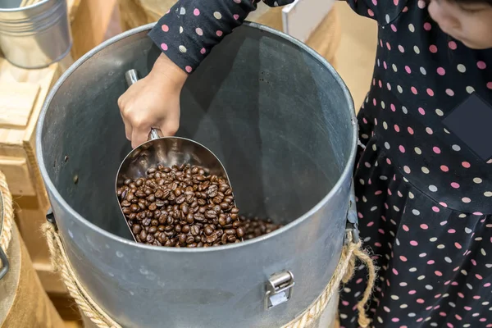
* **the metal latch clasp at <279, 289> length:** 47 millimeters
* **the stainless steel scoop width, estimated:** 121 millimeters
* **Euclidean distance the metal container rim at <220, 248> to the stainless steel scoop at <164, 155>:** 317 millimeters
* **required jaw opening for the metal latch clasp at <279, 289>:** 30 millimeters
